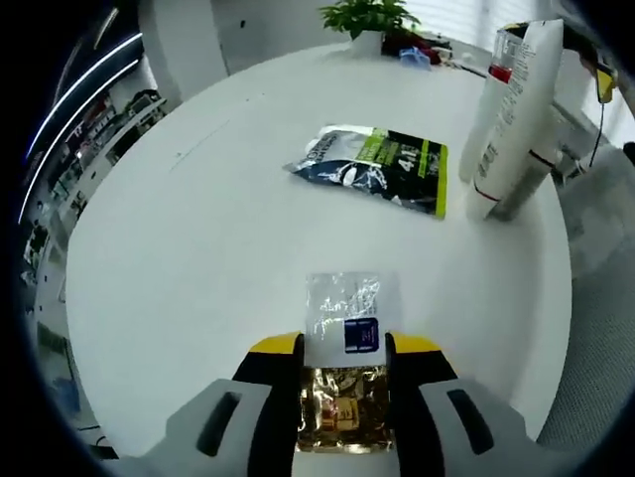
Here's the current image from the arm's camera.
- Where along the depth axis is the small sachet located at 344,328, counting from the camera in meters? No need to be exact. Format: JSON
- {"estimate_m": 0.13}
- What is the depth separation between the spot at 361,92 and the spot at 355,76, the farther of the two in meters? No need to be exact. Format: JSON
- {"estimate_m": 0.07}
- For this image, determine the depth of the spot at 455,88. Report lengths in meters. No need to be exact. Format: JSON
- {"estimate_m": 0.37}
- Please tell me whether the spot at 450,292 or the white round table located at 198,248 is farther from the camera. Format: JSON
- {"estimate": "white round table located at 198,248"}
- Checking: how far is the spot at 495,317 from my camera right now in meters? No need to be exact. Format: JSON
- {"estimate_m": 0.12}
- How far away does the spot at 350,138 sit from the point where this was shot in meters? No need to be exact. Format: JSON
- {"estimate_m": 0.23}
